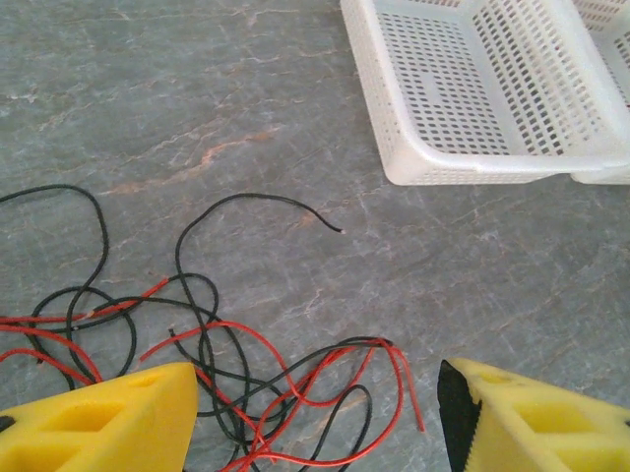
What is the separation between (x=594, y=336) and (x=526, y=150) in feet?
0.733

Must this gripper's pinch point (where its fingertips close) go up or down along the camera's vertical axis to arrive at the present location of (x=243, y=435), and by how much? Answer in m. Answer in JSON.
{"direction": "down", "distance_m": 0.112}

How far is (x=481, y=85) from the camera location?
1.672ft

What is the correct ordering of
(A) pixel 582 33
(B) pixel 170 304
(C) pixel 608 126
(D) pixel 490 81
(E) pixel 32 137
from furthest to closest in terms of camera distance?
1. (D) pixel 490 81
2. (A) pixel 582 33
3. (C) pixel 608 126
4. (E) pixel 32 137
5. (B) pixel 170 304

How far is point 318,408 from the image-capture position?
0.313 meters

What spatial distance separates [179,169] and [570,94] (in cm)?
42.9

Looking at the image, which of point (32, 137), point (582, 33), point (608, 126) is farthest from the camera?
point (582, 33)

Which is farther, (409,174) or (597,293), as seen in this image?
(597,293)

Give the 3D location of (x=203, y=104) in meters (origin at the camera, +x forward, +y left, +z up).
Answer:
(0.393, 0.109, 0.135)

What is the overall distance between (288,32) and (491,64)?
273mm

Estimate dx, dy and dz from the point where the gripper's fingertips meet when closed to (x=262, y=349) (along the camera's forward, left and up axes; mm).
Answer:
(225, 41, -58)

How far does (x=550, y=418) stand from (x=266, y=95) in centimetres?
40.5

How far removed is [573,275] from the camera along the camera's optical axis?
43.5cm

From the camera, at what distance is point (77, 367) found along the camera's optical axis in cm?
28.0

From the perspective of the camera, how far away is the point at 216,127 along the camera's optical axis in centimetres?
38.7

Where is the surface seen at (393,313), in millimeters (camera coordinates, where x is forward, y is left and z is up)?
(361, -77, -71)

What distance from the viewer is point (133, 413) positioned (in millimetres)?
67

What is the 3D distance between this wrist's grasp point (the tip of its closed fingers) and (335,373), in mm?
247

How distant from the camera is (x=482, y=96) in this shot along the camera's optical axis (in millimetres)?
502

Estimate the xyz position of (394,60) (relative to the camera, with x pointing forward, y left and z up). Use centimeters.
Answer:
(48.4, -10.5, 22.2)

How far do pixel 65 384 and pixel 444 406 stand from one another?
0.936 ft

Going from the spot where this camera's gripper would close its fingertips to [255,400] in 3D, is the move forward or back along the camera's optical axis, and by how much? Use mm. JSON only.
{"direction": "forward", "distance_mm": 209}

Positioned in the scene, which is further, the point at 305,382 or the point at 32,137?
the point at 32,137

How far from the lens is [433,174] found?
1.209 ft

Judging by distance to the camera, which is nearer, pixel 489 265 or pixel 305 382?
pixel 305 382

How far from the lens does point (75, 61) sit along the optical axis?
0.374 m

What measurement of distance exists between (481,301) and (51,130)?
1.437 feet
